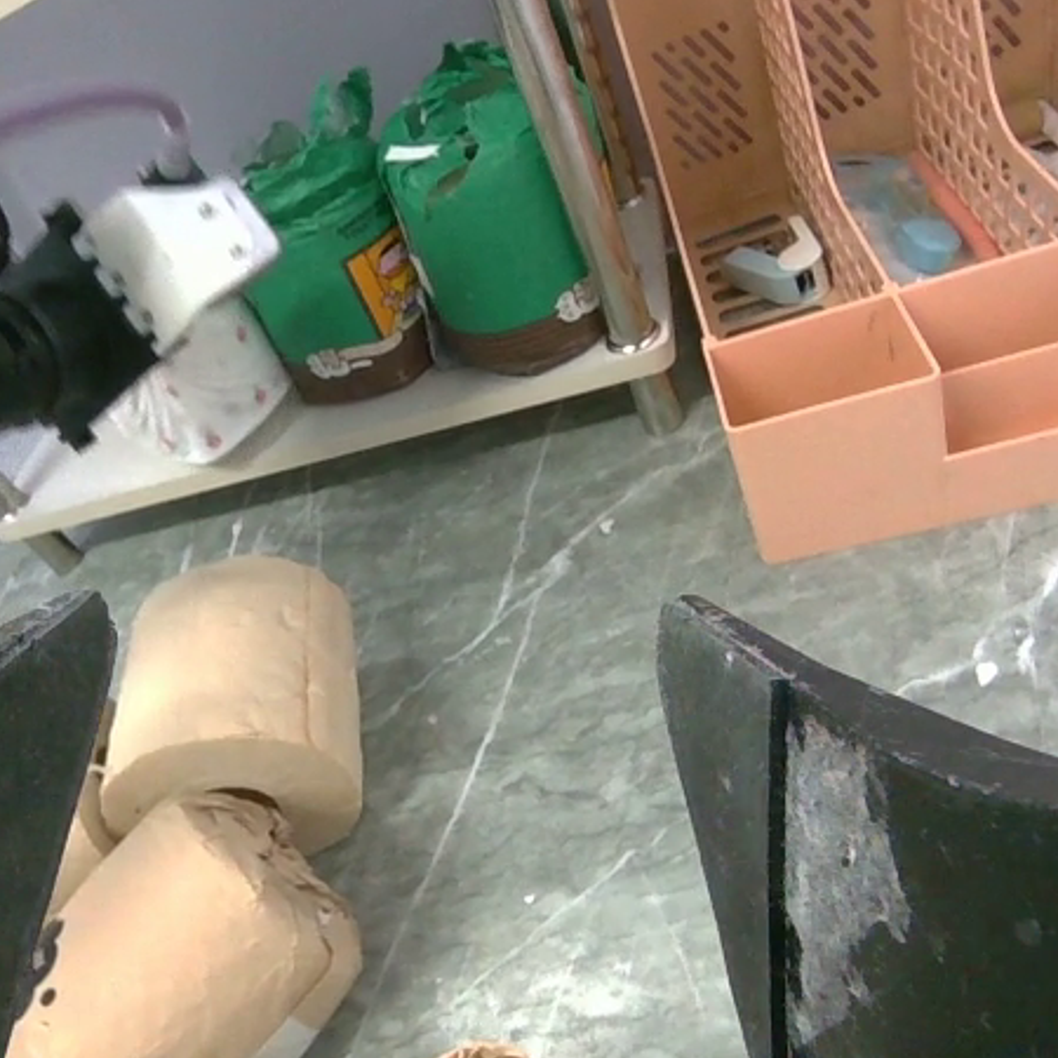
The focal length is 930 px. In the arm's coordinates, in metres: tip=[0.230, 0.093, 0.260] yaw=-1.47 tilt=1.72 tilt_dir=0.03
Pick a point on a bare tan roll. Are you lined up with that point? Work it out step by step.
Bare tan roll: at (203, 932)
Spot straight below the gripper: below the picture
Error right in the picture ≈ -0.154 m
Error up in the picture ≈ 0.040 m
Picture right, in the arm's axes = (cos(yaw), sin(yaw)) = (cos(-1.47), sin(-1.47)) = (0.101, -0.995)
Picture up, in the arm's axes = (-sin(yaw), cos(yaw)) = (0.995, 0.101)
Move = error right · picture right + error up · picture up = -0.154 · (0.101, -0.995) + 0.040 · (0.995, 0.101) = (0.024, 0.157) m
Target = tip + move = (0.230, 0.093) + (0.024, 0.157) = (0.254, 0.250) m
Length of the move = √(0.024² + 0.157²) = 0.159 m
Lined up (within 0.02 m)? 0.159 ≥ 0.02, so no
